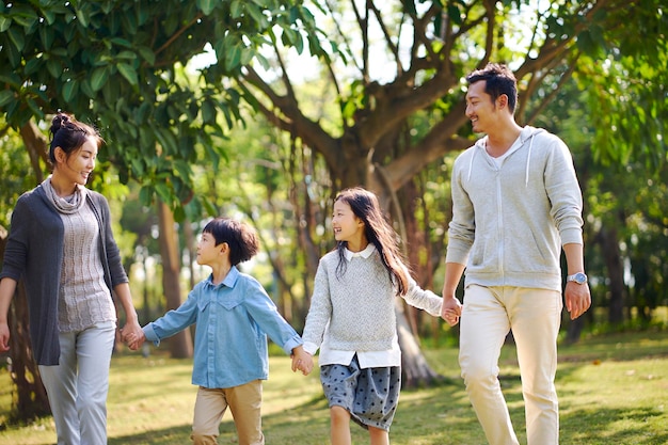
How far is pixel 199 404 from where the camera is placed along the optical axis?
503 centimetres

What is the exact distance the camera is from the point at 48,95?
272 inches

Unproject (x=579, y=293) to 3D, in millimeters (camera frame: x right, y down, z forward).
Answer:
(1146, 333, 4230)

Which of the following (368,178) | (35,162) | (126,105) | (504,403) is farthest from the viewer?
(368,178)

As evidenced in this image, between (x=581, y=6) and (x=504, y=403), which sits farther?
(x=581, y=6)

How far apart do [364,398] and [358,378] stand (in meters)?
0.12

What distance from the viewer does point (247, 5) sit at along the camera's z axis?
6367 mm

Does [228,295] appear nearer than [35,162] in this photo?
Yes

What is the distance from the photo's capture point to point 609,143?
10758 millimetres

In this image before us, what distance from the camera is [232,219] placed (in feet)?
17.9

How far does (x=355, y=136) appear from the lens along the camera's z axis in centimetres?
1033

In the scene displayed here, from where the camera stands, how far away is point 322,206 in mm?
11453

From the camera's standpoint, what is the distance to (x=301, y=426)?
789 centimetres

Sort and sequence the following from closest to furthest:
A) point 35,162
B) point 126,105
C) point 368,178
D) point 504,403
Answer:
point 504,403 < point 126,105 < point 35,162 < point 368,178

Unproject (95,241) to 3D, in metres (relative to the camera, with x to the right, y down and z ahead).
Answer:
(-1.29, 0.10, 4.92)

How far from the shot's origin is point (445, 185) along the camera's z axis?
63.8 feet

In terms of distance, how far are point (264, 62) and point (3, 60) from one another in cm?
188

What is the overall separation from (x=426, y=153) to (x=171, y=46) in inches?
163

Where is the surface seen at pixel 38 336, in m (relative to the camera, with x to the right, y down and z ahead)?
(-1.51, 0.58, 4.63)

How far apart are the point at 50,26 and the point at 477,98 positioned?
131 inches

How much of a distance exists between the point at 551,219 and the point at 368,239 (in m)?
1.09

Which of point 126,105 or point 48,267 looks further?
point 126,105

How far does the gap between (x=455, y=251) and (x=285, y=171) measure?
21.0 ft
